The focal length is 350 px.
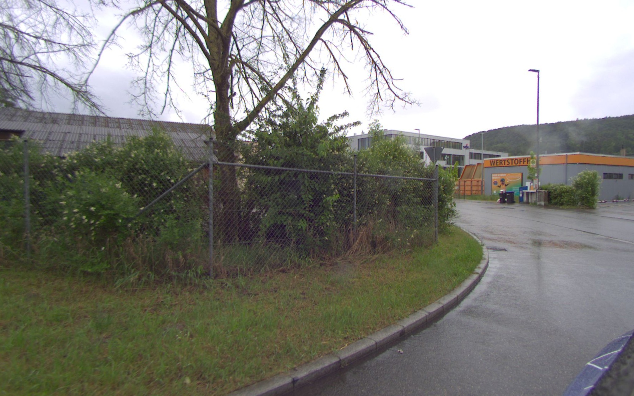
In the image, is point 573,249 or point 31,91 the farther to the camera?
point 573,249

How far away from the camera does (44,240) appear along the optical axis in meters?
5.15

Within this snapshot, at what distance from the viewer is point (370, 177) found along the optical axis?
7949 mm

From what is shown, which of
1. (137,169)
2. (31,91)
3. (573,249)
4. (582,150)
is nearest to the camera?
(137,169)

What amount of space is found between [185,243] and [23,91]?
7.23 m

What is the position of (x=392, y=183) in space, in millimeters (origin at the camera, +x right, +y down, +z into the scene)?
(2003, -364, 9333)

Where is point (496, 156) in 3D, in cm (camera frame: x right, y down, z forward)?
(2130, -475, 4183)

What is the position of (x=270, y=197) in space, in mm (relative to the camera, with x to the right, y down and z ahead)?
(-844, -6, 6389)

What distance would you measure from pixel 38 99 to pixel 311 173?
25.2 ft

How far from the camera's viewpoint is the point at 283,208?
6.40 meters

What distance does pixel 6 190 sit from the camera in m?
6.69

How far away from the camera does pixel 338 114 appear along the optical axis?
712 centimetres

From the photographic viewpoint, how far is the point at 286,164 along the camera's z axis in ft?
22.3

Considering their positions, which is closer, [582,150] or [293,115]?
[293,115]

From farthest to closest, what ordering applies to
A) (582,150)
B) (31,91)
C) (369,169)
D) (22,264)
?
(582,150)
(31,91)
(369,169)
(22,264)

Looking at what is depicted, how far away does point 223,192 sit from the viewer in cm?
697

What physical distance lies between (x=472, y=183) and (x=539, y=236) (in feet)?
148

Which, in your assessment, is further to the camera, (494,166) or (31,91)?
(494,166)

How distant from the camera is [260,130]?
22.0ft

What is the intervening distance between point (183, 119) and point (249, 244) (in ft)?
10.8

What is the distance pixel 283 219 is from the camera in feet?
20.7

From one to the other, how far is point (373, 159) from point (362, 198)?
987 mm

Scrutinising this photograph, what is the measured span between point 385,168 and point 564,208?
20455 mm
